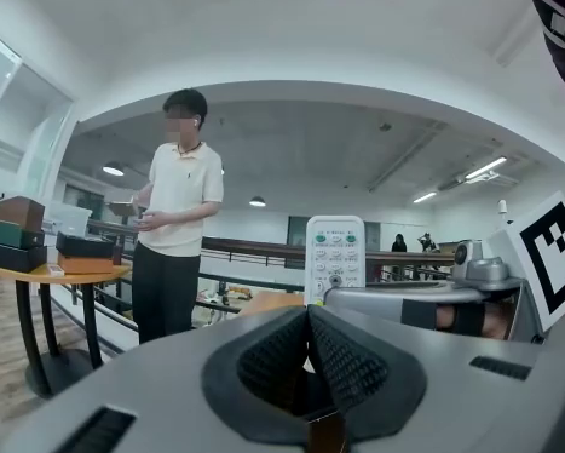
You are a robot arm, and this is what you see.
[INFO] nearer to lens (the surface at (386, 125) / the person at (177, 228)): the person at (177, 228)
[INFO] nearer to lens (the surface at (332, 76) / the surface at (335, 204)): the surface at (332, 76)
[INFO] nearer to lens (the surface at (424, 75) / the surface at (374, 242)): the surface at (424, 75)
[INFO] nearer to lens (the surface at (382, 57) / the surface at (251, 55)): the surface at (382, 57)
